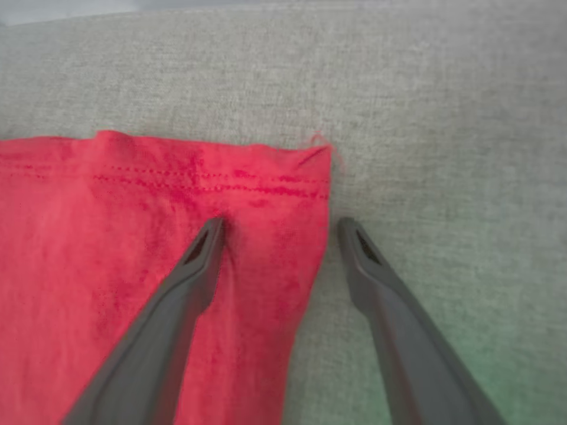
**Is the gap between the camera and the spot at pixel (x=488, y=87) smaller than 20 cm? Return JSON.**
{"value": true}

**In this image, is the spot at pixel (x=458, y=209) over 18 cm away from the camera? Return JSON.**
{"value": false}

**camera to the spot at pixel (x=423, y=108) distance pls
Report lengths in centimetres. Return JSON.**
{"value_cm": 10.0}

